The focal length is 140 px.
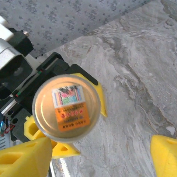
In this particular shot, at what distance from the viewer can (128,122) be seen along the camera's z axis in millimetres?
371

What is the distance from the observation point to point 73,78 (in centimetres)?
9.0

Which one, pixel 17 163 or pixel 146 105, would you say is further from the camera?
pixel 146 105

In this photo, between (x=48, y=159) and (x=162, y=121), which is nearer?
(x=48, y=159)

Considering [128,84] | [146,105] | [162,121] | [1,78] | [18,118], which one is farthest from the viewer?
[128,84]

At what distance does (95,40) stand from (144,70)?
0.865ft

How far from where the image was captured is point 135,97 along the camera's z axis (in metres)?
0.41

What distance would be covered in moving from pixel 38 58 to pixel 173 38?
546 millimetres

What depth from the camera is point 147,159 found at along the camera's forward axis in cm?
30.9

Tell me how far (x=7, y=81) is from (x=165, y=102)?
0.37m

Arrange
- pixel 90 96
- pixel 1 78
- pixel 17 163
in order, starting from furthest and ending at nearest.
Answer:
pixel 1 78 → pixel 90 96 → pixel 17 163

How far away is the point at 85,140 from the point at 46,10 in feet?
1.75

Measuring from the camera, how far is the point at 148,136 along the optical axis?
33.7cm

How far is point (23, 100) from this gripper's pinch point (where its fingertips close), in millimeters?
111

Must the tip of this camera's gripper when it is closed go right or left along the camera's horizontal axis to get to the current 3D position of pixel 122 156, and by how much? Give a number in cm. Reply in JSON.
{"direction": "right", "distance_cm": 7.0}

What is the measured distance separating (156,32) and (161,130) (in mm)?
392

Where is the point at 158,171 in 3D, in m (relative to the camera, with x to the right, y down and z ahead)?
(0.041, 0.049, 0.081)

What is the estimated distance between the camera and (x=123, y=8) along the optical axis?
71.7cm

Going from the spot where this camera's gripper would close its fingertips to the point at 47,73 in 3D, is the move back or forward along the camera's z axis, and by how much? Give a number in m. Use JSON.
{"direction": "forward", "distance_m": 0.081}

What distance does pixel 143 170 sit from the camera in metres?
0.30

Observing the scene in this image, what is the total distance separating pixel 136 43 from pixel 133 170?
1.403 ft

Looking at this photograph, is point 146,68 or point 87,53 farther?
point 87,53

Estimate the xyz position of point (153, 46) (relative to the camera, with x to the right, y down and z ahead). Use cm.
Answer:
(23.3, -15.0, 50.0)

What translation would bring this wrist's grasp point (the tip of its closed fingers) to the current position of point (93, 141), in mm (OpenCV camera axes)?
(4, 100, 275)

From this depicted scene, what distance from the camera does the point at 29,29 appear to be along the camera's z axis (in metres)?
0.63

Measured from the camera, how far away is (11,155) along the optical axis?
0.244 ft

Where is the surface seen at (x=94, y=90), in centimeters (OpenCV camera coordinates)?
(0.4, 0.2, 9.2)
